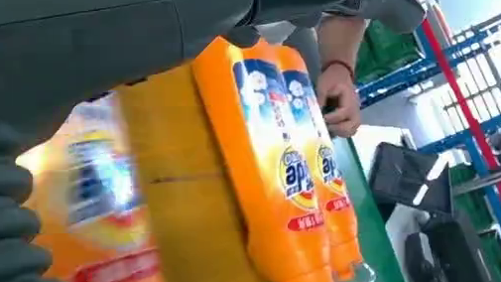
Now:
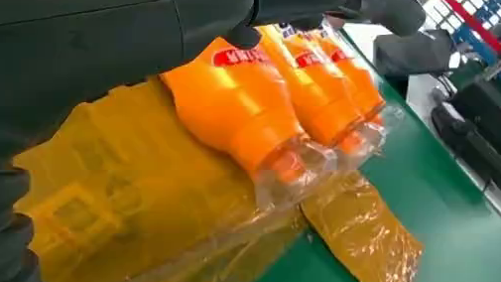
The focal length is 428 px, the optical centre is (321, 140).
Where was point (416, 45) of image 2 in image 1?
[414, 169]
